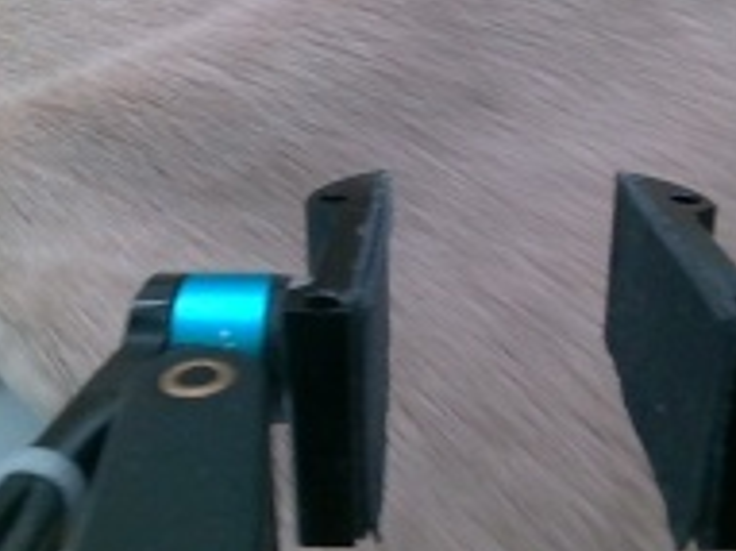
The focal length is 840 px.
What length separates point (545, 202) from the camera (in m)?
0.18

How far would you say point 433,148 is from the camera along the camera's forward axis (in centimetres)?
18.9

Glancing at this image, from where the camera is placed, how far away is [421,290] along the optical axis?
17.1 cm

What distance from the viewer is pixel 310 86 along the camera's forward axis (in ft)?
0.62

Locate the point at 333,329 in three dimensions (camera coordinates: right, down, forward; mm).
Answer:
(-3, 5, 76)

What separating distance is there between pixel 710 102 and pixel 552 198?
4.9 cm

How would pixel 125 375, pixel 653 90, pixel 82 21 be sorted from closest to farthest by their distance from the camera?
pixel 125 375, pixel 653 90, pixel 82 21

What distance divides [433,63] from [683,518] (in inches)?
5.46

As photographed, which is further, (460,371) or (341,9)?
(341,9)

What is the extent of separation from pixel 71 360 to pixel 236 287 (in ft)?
0.21

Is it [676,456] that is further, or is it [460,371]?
[460,371]

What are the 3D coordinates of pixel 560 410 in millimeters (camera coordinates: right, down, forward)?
(36, 25, 157)

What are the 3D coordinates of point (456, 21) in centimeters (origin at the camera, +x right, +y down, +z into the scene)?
(2.2, -6.3, 20.2)

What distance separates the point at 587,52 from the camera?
0.20 m

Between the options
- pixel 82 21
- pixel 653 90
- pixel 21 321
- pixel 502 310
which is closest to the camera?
pixel 21 321

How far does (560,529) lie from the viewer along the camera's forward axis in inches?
5.79

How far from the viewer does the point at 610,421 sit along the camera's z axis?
156mm

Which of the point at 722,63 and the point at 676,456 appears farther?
the point at 722,63

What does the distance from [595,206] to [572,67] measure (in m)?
0.04

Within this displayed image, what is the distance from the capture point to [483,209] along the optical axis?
180mm

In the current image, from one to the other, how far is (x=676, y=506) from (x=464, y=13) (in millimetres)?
149

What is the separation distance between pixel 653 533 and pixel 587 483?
0.01 meters

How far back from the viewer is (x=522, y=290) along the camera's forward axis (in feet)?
0.56
